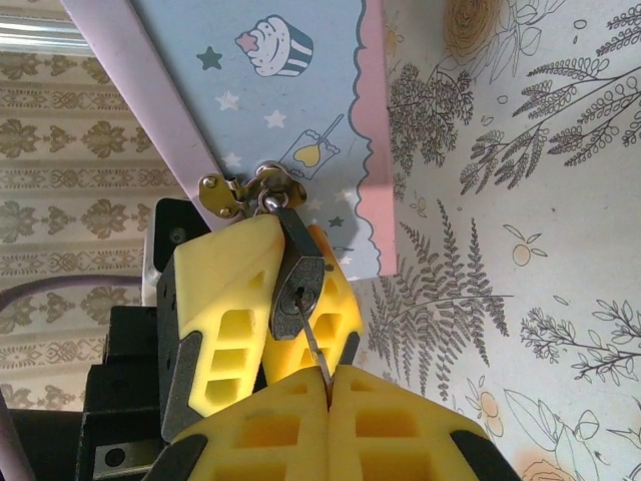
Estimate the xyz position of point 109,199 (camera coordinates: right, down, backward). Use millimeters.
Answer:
(-364, -69, -662)

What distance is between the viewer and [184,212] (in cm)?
19.8

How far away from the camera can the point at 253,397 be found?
76 millimetres

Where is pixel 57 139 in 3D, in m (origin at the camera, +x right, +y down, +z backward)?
(-0.452, -0.171, -0.658)

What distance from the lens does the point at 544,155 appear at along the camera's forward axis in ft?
0.42

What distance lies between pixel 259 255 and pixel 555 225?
0.09 meters

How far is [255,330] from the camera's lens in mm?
114

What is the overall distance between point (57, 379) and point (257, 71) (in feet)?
2.22

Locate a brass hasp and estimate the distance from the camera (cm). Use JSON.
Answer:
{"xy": [238, 190], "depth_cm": 13.9}

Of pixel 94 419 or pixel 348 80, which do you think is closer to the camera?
pixel 348 80

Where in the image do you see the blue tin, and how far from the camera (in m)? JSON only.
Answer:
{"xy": [276, 90], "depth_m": 0.114}

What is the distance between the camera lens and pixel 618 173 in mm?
105

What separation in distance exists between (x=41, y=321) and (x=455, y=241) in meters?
0.67

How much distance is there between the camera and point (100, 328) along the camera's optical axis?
623 mm

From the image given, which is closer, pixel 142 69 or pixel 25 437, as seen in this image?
pixel 142 69

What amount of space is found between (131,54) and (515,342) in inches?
6.15

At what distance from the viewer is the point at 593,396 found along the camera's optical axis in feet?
0.38

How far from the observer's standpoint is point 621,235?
105 millimetres

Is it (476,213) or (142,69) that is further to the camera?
(476,213)
